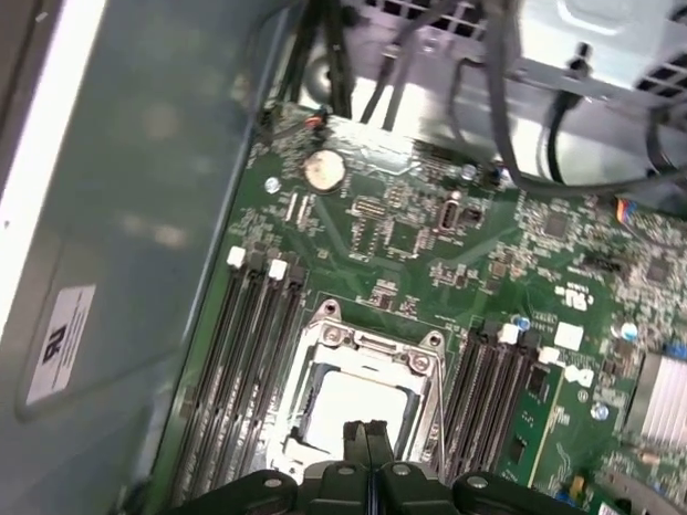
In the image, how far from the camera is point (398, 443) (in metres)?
0.219

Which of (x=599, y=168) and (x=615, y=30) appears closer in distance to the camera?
(x=615, y=30)

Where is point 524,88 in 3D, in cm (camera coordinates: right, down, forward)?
(10.1, -9.4, 24.5)

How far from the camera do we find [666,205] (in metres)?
0.243

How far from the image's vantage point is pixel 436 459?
0.221 metres

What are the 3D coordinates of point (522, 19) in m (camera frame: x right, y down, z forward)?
(0.060, -0.080, 0.148)

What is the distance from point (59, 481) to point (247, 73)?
17.2cm

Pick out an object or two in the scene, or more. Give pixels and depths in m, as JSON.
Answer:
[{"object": "cpu", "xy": [352, 407], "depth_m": 0.215}]

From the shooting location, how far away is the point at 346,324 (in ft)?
0.732

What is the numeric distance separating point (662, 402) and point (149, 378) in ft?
0.809

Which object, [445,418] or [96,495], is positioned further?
[445,418]

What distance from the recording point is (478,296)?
0.227 meters

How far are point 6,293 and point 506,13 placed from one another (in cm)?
17.1

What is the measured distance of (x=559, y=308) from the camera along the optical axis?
227mm

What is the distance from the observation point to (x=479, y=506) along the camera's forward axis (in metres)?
0.100

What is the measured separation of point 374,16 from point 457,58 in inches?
2.01

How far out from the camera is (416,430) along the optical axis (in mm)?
221

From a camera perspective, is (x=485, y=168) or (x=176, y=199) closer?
(x=176, y=199)
